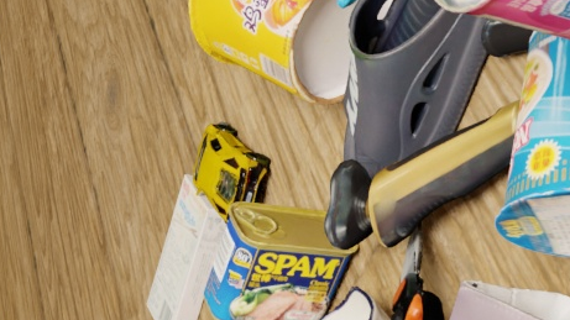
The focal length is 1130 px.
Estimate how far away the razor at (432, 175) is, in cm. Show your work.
Edge pixels: (324, 219), (511, 154)
Actual size across the line of sight: about 12.8 cm
Size in the image = sqrt((511 - 324)^2 + (219 - 154)^2) = 198 px
Depth = focal length * actual size / size in the image = 1130 * 12.8 / 198 = 73.1 cm
